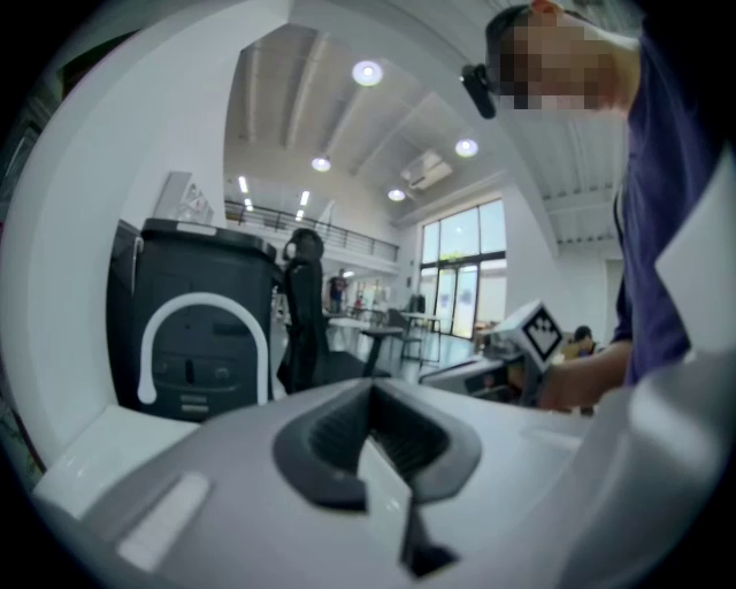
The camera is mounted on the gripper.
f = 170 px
What's the range from the camera to the point at column 354, row 198?
[1] 10.2 m [2] 5.7 m [3] 18.3 m
[2]

How far away from the viewer does the point at column 339, row 173 sit?
[1] 5.2 m [2] 3.1 m
[1]

depth of the point at column 282, row 216
[1] 8.6 m [2] 5.1 m [3] 14.6 m [4] 3.0 m
[2]

How far apart are the point at column 354, row 198 and the point at column 339, row 173 in real space, point to point?
[1] 2.3 m [2] 1.6 m [3] 1.0 m [4] 3.5 m
[3]

Estimate the real-world distance between the point at column 296, row 342 and the point at column 282, row 216.
[1] 11.2 m [2] 5.7 m
[2]

Please give distance of the point at column 446, row 264 from the point at column 355, row 313.
[1] 3.4 m [2] 1.6 m
[1]

Say which is nearer to the lens: the point at column 355, row 313 or the point at column 296, row 342.
[1] the point at column 296, row 342 [2] the point at column 355, row 313
[1]

